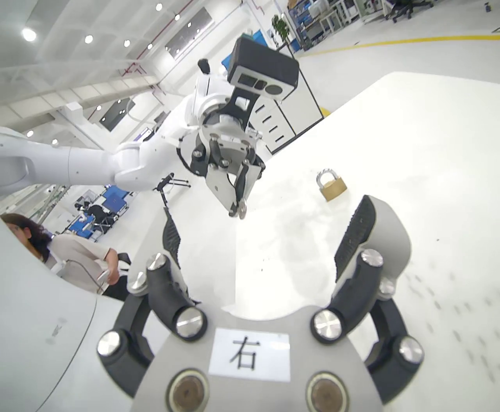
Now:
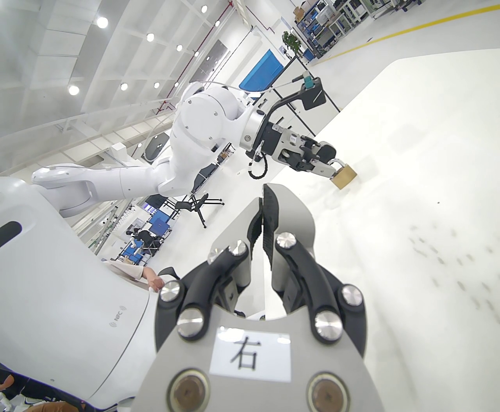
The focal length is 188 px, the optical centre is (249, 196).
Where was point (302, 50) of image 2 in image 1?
[290, 39]
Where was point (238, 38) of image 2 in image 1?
[225, 10]
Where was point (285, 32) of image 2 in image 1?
[275, 15]
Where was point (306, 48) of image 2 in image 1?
[294, 37]
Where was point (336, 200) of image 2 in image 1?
[323, 212]
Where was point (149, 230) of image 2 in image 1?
[102, 205]
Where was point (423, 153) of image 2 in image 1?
[421, 179]
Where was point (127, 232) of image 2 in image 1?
[76, 205]
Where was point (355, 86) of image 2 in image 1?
[336, 87]
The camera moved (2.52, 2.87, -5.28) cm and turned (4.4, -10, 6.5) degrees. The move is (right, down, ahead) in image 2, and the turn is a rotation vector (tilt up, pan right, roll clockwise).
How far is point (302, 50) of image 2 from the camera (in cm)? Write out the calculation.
Same point in image 1: (290, 39)
Lens distortion: too large to triangulate
Estimated depth ≈ 522.1 cm
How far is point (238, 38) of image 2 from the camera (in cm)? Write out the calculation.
Same point in image 1: (225, 10)
Lens distortion: too large to triangulate
Estimated depth ≈ 530.9 cm
